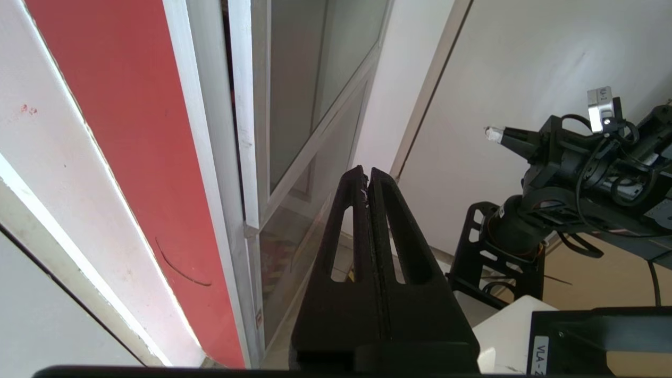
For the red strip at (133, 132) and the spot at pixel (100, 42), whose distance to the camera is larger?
red strip at (133, 132)
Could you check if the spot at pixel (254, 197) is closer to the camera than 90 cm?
Yep
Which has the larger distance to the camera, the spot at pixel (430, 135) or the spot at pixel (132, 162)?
spot at pixel (430, 135)
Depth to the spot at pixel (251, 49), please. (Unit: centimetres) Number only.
30.1
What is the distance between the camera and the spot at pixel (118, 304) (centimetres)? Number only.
55.0
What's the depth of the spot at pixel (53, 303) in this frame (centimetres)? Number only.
46.6
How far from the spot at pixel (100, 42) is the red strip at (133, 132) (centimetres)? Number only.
9.6
